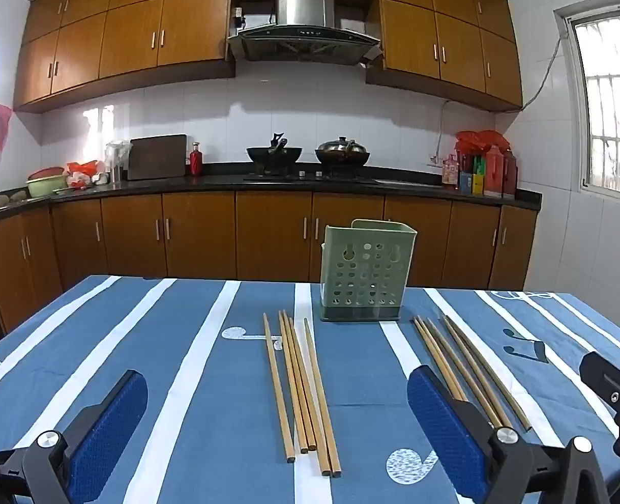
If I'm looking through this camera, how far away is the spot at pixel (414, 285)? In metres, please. Depth: 1.765 m.
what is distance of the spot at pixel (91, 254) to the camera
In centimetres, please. I'd say 148.7 cm.
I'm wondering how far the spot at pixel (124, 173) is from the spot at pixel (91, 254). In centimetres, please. It comes to 69.8 cm.
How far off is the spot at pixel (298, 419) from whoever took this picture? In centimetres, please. Looks like 26.2 cm.
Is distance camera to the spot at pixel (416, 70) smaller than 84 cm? No
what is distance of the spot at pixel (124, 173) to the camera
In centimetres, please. Somewhere near 188.7 cm.
